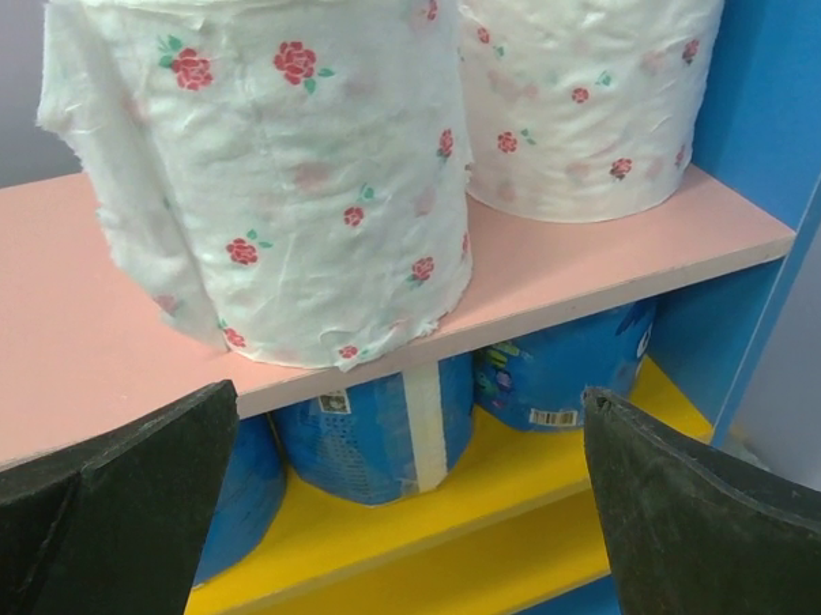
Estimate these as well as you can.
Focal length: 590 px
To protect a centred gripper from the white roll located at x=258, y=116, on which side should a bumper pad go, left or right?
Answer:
left
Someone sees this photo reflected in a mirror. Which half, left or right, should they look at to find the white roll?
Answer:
right
